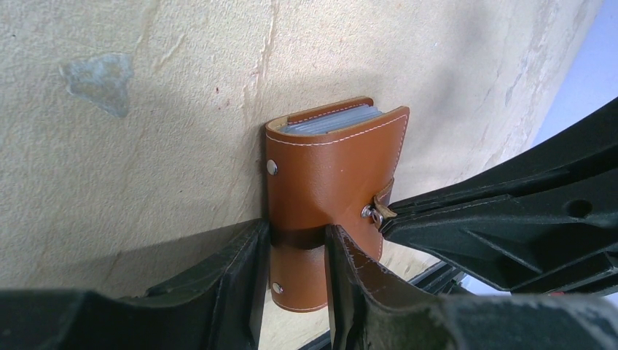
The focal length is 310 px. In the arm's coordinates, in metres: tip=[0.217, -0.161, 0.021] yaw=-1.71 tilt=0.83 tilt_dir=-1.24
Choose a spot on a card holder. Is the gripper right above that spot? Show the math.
Card holder: at (331, 167)
Spot straight below the gripper: (297, 229)
Offset right in the image ≈ 0.009 m
Offset up in the image ≈ 0.034 m
Image right, in the arm's axes = (cos(yaw), sin(yaw)) = (cos(-1.71), sin(-1.71)) = (-0.139, -0.990)
Image up, in the arm's axes = (-sin(yaw), cos(yaw)) = (0.990, -0.139)
Move = offset right × image right + offset up × image up = 0.009 × (-0.139, -0.990) + 0.034 × (0.990, -0.139) = (0.032, -0.014) m
Target = tip + move = (0.217, -0.161) + (0.032, -0.014) = (0.249, -0.175) m
Length of the move = √(0.032² + (-0.014)²) = 0.035 m
Lined up (within 0.02 m)? 0.035 ≥ 0.02, so no
